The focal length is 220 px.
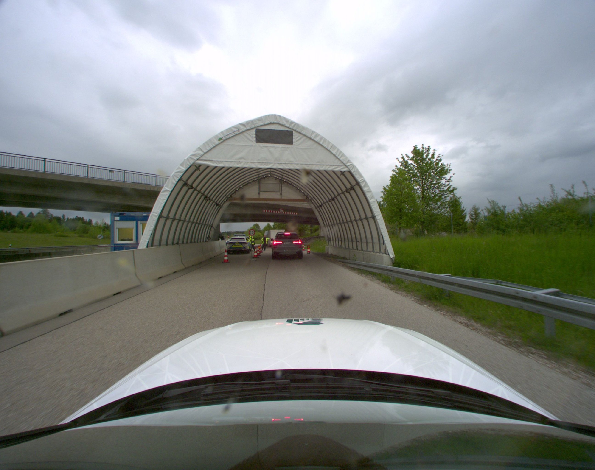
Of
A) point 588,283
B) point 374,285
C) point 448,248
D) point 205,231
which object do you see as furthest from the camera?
point 205,231

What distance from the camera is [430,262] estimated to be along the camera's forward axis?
323 inches

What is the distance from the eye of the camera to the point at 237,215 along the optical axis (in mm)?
34371

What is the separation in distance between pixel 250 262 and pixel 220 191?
6.22 metres

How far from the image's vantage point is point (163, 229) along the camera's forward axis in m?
10.2

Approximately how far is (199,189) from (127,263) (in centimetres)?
648

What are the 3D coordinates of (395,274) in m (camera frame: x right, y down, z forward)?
(2.88, 1.24, 6.83)

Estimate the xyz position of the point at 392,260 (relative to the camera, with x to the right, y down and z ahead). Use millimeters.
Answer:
(4176, 1229, 10271)

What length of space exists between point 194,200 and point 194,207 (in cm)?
82

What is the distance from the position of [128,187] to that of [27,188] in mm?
7162

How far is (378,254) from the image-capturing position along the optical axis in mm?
10671

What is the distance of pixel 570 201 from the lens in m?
10.1

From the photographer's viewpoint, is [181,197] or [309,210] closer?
[181,197]

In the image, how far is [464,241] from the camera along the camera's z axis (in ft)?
28.1

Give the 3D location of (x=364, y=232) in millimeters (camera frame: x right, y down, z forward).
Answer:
(3545, -73, 12561)

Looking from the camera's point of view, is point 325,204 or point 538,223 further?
point 325,204

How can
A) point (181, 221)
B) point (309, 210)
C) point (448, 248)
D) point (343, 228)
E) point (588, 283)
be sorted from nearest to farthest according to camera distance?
point (588, 283), point (448, 248), point (181, 221), point (343, 228), point (309, 210)

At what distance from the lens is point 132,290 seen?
6.55 metres

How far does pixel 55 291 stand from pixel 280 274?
5934mm

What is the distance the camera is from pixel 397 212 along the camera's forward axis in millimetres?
19651

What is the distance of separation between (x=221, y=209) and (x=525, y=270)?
1840 centimetres

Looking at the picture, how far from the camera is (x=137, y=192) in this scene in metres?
22.4
